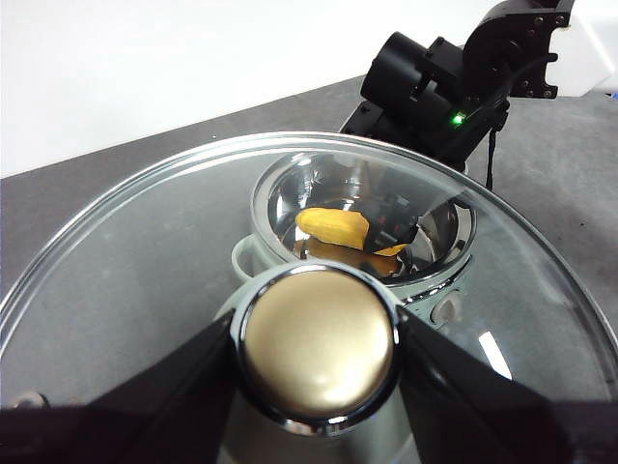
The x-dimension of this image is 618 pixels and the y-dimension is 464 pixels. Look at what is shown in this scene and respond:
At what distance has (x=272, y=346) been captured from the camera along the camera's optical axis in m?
0.103

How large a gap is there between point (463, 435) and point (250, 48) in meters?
0.808

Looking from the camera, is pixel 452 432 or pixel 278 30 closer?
pixel 452 432

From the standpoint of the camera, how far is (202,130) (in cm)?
80.3

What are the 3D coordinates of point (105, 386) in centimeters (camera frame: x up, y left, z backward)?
(-16.8, 23.1, -48.3)

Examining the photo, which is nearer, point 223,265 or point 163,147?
point 223,265

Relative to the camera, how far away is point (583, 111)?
85.4 centimetres

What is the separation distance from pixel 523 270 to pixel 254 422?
5.38 inches

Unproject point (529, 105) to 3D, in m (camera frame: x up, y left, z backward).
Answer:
(0.250, -0.420, -0.869)

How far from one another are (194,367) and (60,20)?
684 millimetres

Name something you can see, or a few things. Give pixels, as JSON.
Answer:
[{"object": "pot", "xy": [275, 207]}, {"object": "corn", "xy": [333, 227]}, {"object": "glass lid", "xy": [126, 272]}]

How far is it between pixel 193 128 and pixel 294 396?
2.555 ft

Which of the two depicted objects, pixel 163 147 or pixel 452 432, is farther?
pixel 163 147

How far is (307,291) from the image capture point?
0.112 m

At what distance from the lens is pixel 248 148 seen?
21.7 centimetres

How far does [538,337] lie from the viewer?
490 millimetres

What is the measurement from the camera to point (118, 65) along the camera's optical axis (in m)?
0.680

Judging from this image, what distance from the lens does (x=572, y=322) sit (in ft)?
0.575
